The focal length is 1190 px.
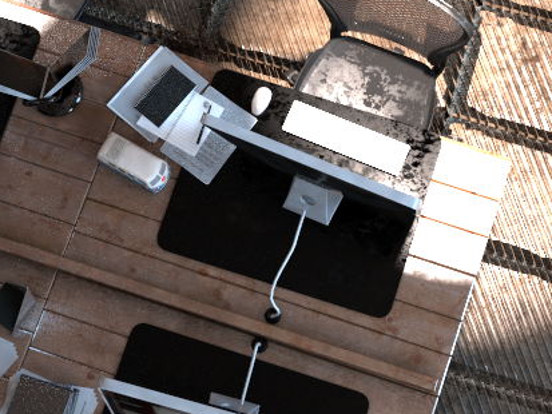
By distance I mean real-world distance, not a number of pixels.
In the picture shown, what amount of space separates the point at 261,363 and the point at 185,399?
23.6 inches

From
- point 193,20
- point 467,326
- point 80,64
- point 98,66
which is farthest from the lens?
point 193,20

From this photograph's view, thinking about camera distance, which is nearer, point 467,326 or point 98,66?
point 98,66

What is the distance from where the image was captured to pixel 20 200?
4.17 meters

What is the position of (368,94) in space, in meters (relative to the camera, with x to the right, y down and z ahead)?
(0.35, -0.43, 4.49)

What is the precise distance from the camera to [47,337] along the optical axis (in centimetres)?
407

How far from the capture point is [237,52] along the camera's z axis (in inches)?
198

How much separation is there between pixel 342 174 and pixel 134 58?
42.7 inches

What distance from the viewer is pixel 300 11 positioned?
5059mm

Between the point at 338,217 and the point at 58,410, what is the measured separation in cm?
114

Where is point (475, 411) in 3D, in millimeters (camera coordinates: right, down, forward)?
(789, 813, 4670)

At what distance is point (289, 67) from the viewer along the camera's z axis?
5.01m

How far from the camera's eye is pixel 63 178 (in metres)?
4.18

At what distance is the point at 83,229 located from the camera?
4141 mm

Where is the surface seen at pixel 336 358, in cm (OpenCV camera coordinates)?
(20, 50, 392)

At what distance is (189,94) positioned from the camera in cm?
420

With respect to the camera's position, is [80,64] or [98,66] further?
[98,66]

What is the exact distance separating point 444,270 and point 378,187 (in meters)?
0.63

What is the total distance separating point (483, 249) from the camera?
4.06m

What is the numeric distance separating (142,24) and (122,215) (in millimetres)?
1230

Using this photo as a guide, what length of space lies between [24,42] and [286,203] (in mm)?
1130

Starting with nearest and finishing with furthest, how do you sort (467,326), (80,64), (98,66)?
1. (80,64)
2. (98,66)
3. (467,326)

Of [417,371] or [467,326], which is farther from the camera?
[467,326]
